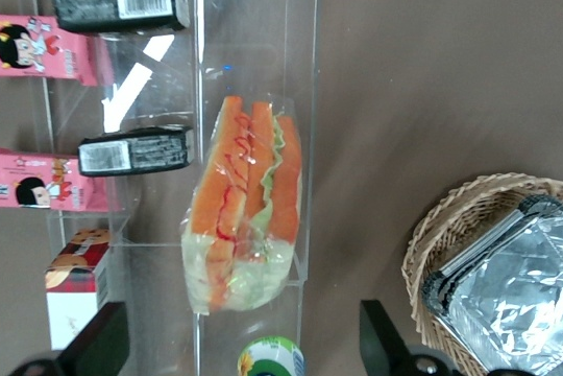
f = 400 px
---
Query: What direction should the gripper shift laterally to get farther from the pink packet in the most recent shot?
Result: right
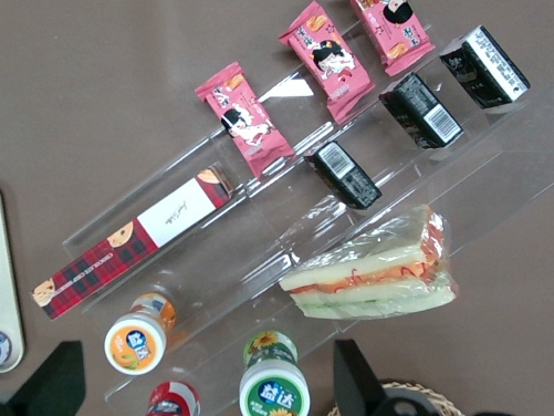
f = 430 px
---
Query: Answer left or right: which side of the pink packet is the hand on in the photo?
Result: left
